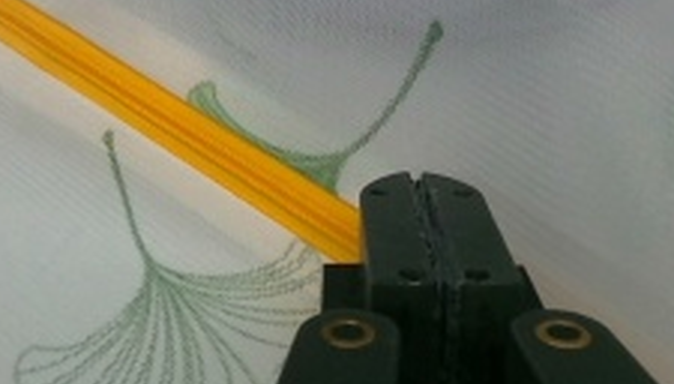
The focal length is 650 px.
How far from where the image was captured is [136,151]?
146 millimetres

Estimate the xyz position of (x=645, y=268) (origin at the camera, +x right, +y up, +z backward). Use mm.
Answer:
(51, -13, -106)

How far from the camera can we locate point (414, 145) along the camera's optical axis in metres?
0.124

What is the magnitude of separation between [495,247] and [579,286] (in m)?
0.036

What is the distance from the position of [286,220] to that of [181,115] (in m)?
0.037

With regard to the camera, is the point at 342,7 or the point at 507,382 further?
the point at 342,7

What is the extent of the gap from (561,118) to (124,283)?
3.59 inches

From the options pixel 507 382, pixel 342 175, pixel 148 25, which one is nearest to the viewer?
pixel 507 382

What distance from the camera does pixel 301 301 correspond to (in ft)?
0.366

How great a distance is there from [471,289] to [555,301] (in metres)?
0.043

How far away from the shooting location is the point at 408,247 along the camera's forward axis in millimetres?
83

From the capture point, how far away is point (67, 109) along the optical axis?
15.2 centimetres

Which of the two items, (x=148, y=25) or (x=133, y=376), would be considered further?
(x=148, y=25)

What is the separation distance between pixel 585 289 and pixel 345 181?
47mm

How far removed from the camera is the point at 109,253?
5.41 inches

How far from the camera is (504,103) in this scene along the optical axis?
4.76 inches

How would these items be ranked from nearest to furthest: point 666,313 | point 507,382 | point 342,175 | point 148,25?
point 507,382 < point 666,313 < point 342,175 < point 148,25

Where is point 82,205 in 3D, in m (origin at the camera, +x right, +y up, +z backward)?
(-0.055, -0.003, -0.144)

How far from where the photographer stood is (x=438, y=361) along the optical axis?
7.6cm

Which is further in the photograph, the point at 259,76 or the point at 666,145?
the point at 259,76

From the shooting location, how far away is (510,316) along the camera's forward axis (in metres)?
0.075

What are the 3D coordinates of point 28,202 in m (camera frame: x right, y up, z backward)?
(-0.068, -0.002, -0.146)

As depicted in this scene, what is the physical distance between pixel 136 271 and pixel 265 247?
3.2cm
